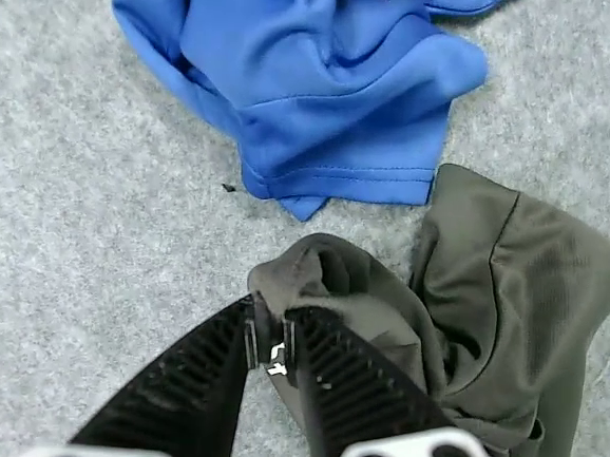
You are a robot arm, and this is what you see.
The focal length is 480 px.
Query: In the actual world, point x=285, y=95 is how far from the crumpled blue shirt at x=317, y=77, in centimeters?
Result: 1.5cm
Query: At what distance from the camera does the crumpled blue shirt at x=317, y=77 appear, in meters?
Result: 0.194m
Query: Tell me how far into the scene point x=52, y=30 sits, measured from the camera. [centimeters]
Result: 23.0cm
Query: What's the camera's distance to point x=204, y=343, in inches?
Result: 4.2in
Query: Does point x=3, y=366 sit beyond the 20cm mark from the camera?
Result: yes
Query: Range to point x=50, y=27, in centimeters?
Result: 22.9cm
